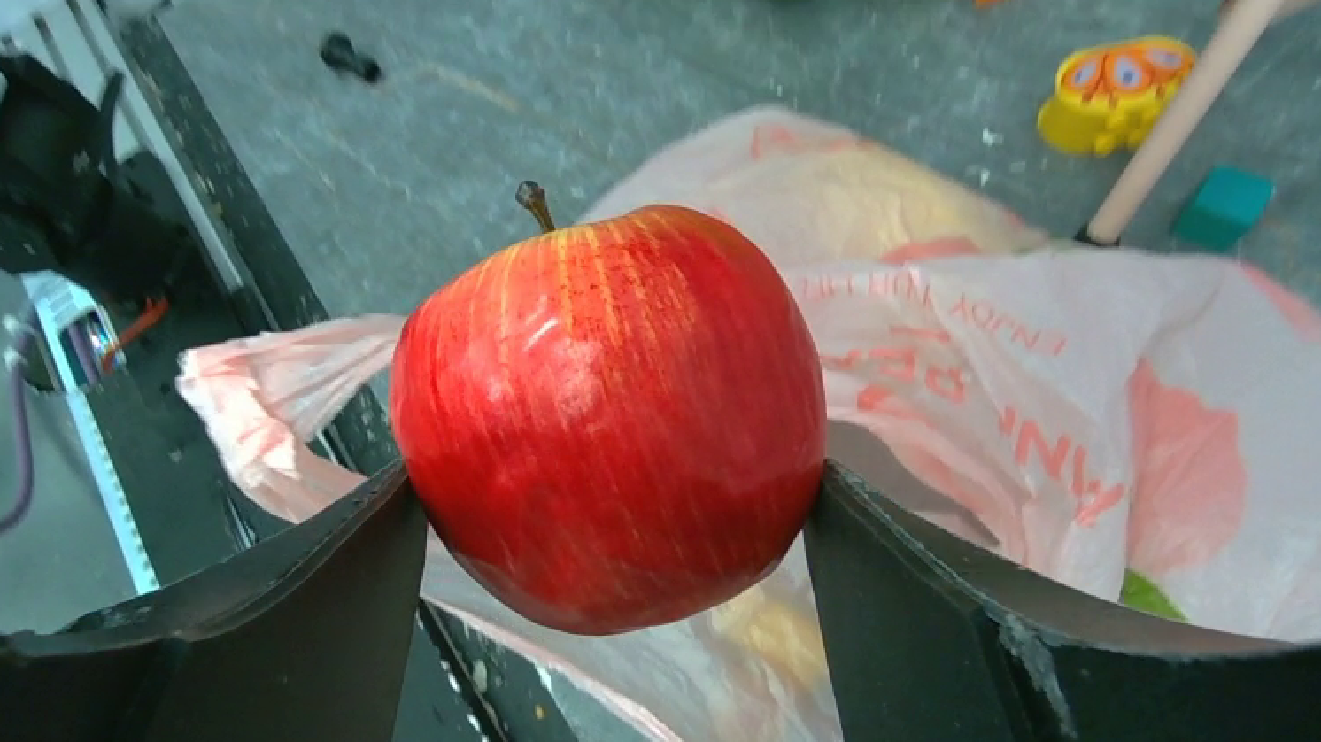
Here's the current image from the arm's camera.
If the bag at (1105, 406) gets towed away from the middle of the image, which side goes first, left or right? Right
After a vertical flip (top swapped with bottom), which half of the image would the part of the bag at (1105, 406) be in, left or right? Right
